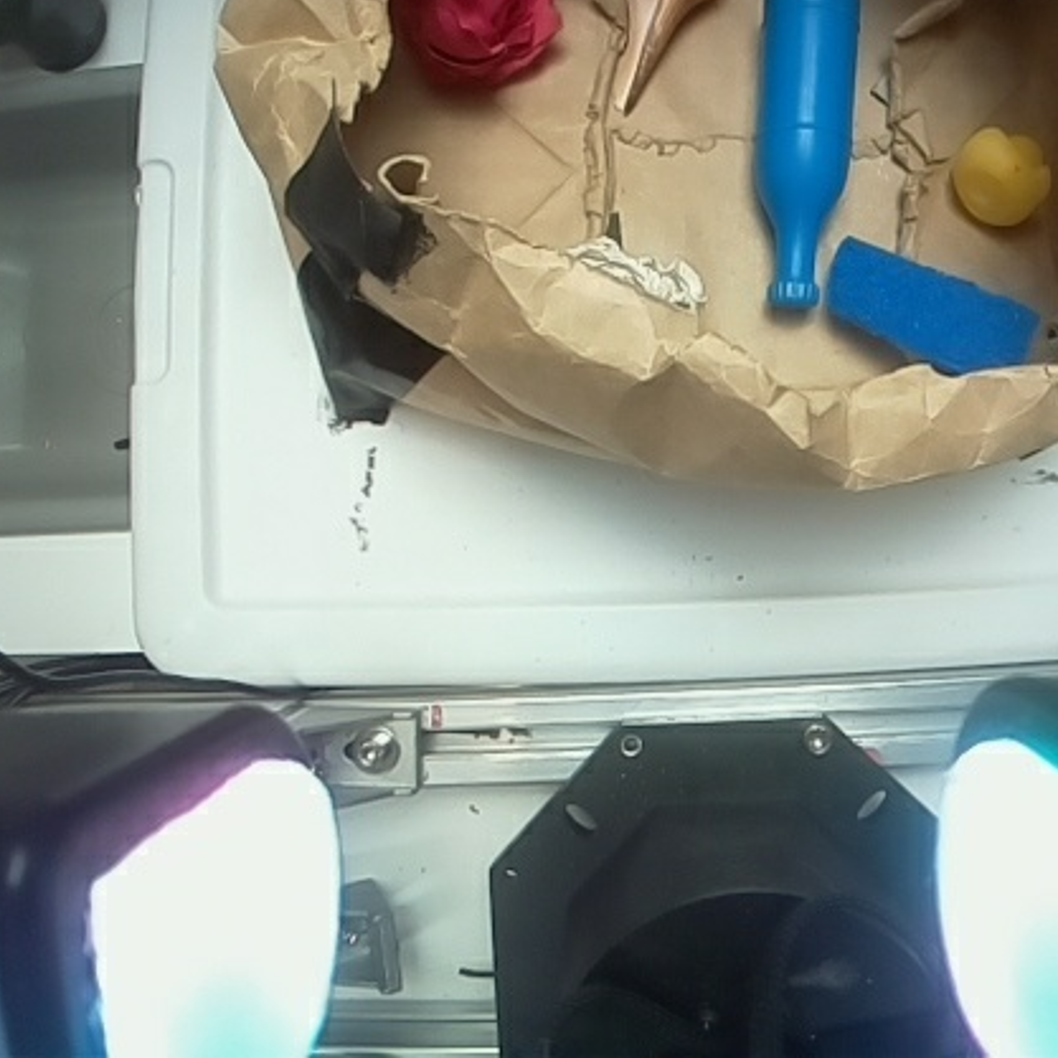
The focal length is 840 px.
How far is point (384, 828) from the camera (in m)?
0.298
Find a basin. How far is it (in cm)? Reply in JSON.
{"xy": [34, 323], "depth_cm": 32.9}
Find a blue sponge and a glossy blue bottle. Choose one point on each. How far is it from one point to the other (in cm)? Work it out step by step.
Blue sponge: at (937, 308), depth ≈ 28.0 cm
Glossy blue bottle: at (800, 130), depth ≈ 29.0 cm
Gap across the image ≈ 7.8 cm
Depth gap = 29.0 − 28.0 = 1.0 cm
Distance = √(gap across the image² + depth gap²) = √(7.8² + 1.0²) = 7.9 cm
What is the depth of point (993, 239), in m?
0.305
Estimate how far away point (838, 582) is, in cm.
29.5
